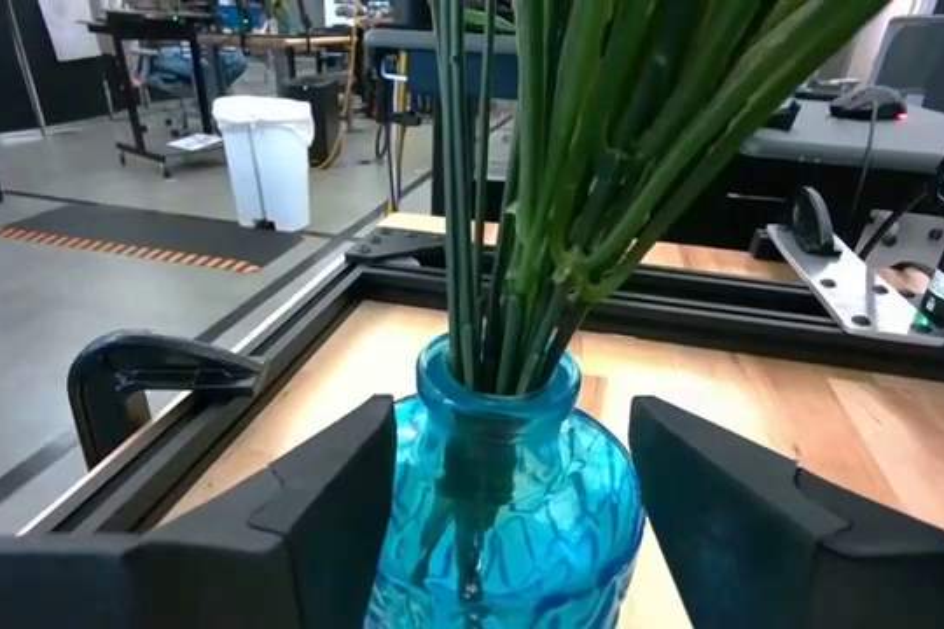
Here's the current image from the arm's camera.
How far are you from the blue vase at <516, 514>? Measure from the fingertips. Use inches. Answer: Approx. 0.7 in.
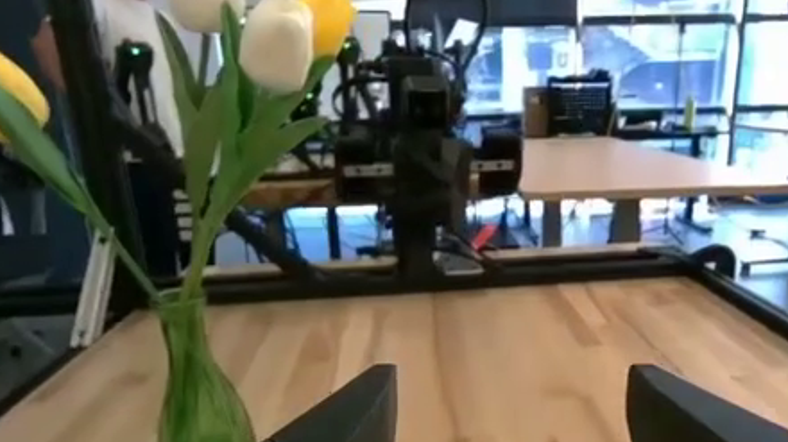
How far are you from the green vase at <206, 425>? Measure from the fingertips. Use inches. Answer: Approx. 13.5 in.
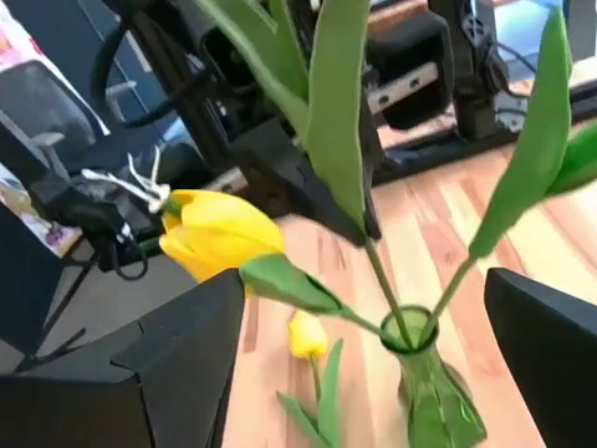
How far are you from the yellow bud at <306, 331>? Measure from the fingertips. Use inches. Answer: Approx. 11.9 in.
